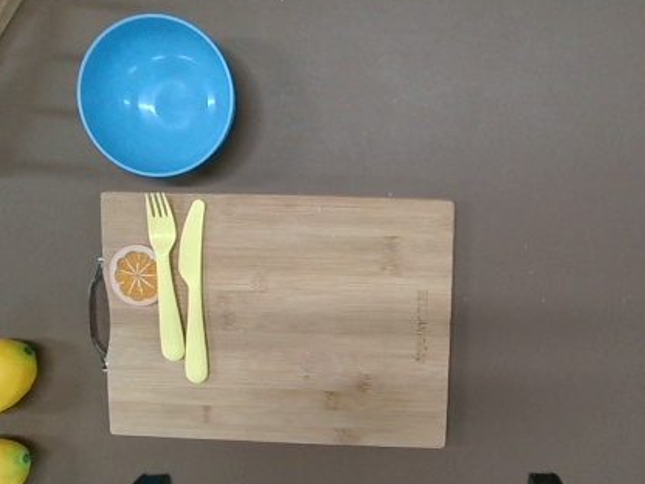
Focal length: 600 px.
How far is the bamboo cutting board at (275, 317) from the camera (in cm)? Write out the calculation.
True size ~ 31.6 cm
Endpoints: (111, 312), (449, 324)
Apparent size = sqrt((449 - 111)**2 + (324 - 312)**2) = 338 px
Depth = focal length * true size / apparent size = 600 * 31.6 / 338 = 56.1 cm
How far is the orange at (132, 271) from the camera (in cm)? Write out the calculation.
True size ~ 5.4 cm
Endpoints: (132, 245), (132, 303)
Apparent size = 303 - 245 = 58 px
Depth = focal length * true size / apparent size = 600 * 5.4 / 58 = 55.9 cm
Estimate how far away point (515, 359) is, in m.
0.569
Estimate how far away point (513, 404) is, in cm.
57.4
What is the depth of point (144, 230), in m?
0.548
